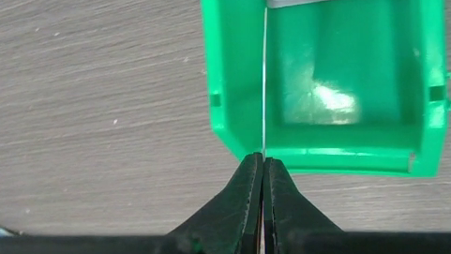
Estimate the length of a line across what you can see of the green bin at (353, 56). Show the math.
True size ≈ 11.9 cm
Edges: (204, 34), (444, 34)
Size in the image = 444 - 204 = 240 px
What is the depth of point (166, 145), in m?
0.33
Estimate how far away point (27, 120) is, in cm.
37.3
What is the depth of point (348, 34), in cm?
26.9
